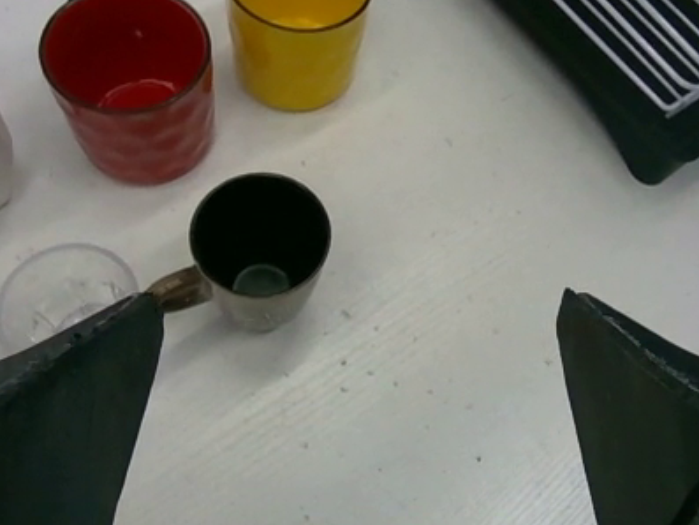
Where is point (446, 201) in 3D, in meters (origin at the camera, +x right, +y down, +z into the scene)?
(0.064, -0.040, 0.447)

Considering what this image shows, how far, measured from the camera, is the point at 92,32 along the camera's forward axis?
1.294ft

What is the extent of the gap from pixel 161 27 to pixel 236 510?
0.27 meters

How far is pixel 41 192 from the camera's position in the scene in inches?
16.60

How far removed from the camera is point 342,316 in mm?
409

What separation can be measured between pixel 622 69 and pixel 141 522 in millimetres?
392

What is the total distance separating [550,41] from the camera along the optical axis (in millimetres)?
472

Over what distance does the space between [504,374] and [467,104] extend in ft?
0.64

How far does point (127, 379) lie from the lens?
13.3 centimetres

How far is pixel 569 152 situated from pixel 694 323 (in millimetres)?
141

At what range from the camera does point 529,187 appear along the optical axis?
0.46 m

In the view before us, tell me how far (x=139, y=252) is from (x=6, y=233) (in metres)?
0.08

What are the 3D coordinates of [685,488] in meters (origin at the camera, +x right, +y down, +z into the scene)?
(0.043, 0.029, 0.087)

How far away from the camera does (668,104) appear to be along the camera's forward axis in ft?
1.41

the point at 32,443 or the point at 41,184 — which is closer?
the point at 32,443

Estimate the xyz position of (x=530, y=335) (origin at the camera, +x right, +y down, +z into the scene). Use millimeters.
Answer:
(111, 44, 416)

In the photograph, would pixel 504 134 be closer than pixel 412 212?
No

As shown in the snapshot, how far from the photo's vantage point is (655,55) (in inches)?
16.95

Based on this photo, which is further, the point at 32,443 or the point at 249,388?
the point at 249,388

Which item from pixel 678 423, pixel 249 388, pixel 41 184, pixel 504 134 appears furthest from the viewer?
pixel 504 134

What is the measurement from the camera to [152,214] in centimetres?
42.3

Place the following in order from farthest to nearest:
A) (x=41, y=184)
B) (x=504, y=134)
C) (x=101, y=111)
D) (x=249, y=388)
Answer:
(x=504, y=134), (x=41, y=184), (x=249, y=388), (x=101, y=111)

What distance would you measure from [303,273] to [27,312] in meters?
0.15
